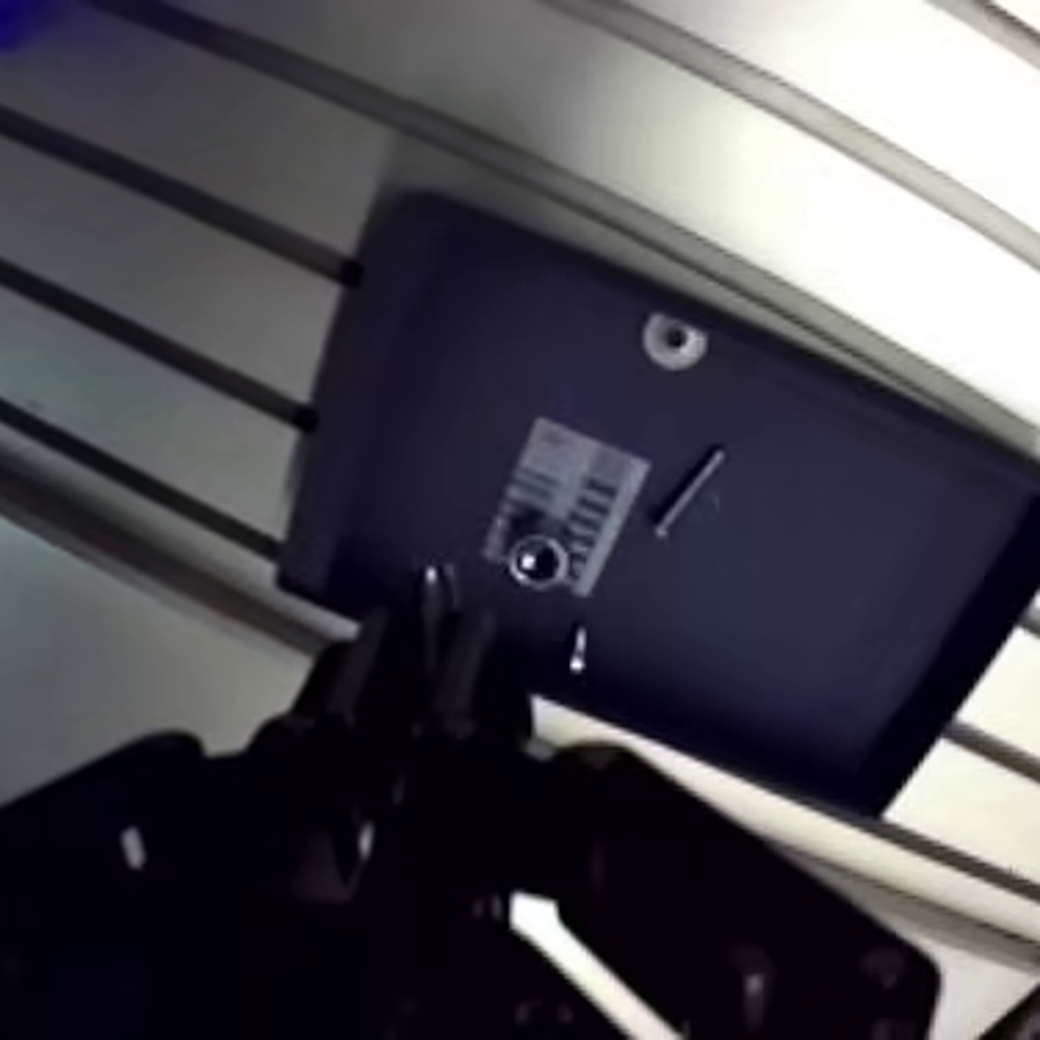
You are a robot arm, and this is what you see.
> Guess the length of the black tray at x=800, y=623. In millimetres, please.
214 mm
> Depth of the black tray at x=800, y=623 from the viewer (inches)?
13.1 in
